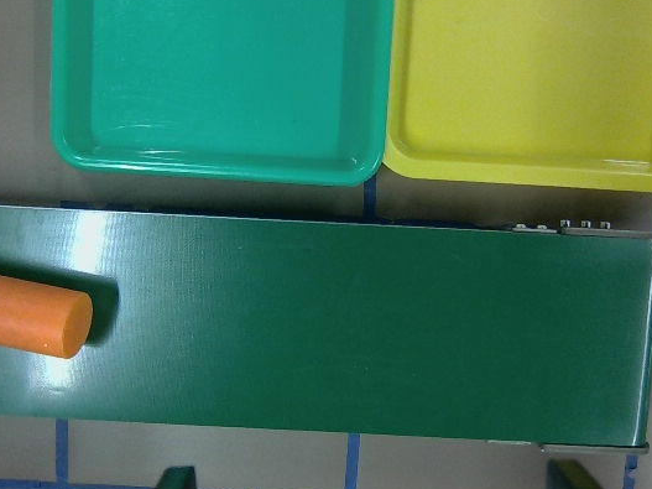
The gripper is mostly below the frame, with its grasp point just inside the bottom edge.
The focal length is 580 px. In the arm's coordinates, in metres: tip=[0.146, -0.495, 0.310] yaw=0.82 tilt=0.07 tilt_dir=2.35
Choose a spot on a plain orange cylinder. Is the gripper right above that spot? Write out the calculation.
Plain orange cylinder: pixel (43, 318)
Spot straight below the gripper: (342, 336)
Gap right in the picture: about -0.196 m
Gap up in the picture: about 0.021 m
Picture right, in the arm's axes = (cos(yaw), sin(yaw)) = (cos(0.82), sin(0.82)) = (0.682, 0.731)
Picture up, in the arm's axes = (-sin(yaw), cos(yaw)) = (-0.731, 0.682)
Move = gap right * picture right + gap up * picture up = -0.196 * (0.682, 0.731) + 0.021 * (-0.731, 0.682) = (-0.149, -0.129) m
Goal = tip + move = (0.146, -0.495) + (-0.149, -0.129) = (-0.003, -0.624) m
Length of the move = sqrt((-0.149)^2 + (-0.129)^2) = 0.197 m
Lined up (within 0.02 m)? 0.197 >= 0.02, so no
